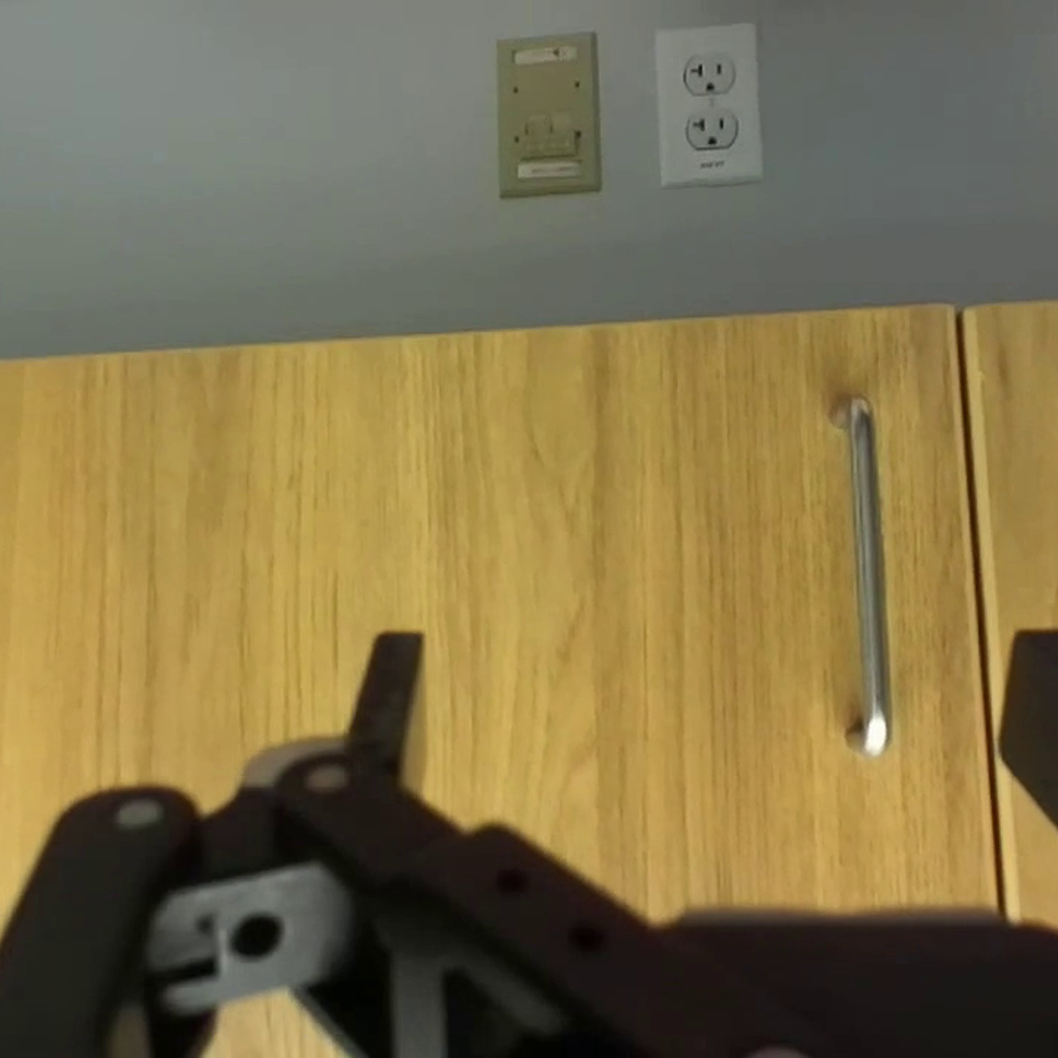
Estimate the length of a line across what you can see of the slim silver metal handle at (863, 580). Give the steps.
Physical size ≈ 15.3 cm
Opposite edges: (853, 397), (873, 756)
Size in the image = √((873 - 853)² + (756 - 397)²) = 360 px
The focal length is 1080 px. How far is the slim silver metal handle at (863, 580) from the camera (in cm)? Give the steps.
Depth = focal length × physical size / size in the image = 1080 × 15.3 / 360 = 45.9 cm
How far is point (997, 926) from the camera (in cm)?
9.4
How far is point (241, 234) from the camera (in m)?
0.788
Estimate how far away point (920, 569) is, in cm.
45.8
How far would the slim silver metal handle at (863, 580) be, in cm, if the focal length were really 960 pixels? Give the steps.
Depth = focal length × physical size / size in the image = 960 × 15.3 / 360 = 40.8 cm
